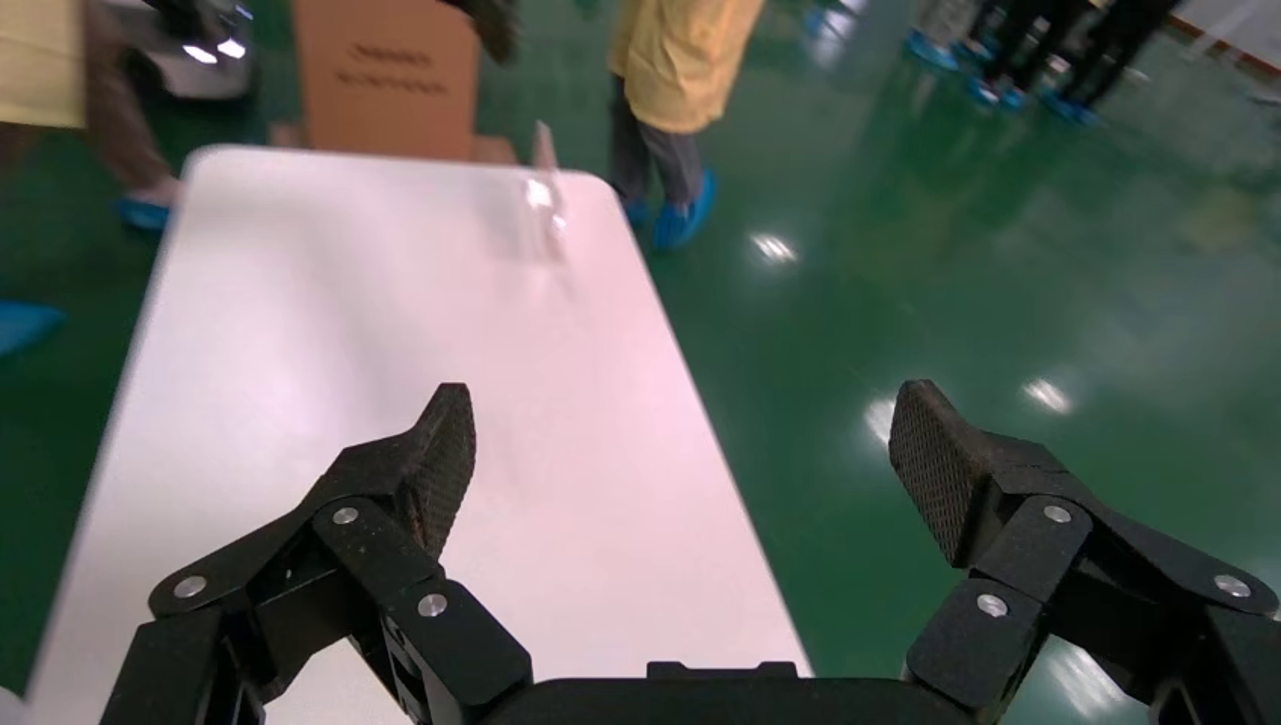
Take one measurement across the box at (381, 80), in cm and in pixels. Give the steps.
True size: about 36.2 cm
Edge pixels: (301, 80), (476, 80)
Apparent size = 476 - 301 = 175 px
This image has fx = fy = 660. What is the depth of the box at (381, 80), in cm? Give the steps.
Distance = focal length * true size / apparent size = 660 * 36.2 / 175 = 136.5 cm
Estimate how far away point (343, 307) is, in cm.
74.3
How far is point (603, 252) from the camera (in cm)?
88.7
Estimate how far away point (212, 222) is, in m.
0.794
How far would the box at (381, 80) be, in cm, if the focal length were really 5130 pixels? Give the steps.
Distance = focal length * true size / apparent size = 5130 * 36.2 / 175 = 1061.2 cm
